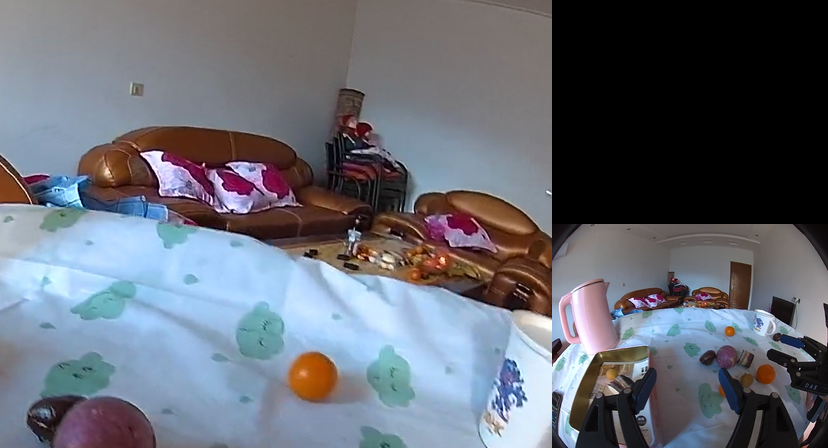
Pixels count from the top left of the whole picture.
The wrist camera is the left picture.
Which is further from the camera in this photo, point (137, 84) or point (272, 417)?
point (137, 84)

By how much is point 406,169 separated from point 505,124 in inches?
44.97

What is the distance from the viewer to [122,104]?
285.6 cm

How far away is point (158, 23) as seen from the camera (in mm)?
2916

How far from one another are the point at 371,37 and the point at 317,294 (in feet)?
15.773

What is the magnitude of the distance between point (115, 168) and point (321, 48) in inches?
108.09

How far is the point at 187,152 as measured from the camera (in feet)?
9.743

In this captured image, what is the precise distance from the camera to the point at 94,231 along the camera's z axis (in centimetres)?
45.3

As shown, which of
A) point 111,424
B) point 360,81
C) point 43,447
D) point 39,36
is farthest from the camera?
point 360,81

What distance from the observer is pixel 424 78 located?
426.9cm

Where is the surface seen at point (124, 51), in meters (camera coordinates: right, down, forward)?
(-0.942, -1.216, 2.769)

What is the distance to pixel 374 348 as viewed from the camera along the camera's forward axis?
382mm

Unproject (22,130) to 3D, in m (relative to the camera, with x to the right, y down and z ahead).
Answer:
(-1.451, -0.642, 2.351)

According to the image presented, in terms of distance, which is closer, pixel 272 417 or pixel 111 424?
pixel 111 424

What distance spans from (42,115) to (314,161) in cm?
279.9

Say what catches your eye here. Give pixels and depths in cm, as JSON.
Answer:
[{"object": "round purple fruit", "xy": [105, 447], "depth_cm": 16.6}, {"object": "cloud-print tablecloth", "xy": [192, 307], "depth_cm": 40.0}, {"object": "white mug", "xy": [545, 402], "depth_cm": 25.5}]

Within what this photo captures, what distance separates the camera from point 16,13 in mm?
2136

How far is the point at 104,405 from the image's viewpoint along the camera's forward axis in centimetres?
18.3
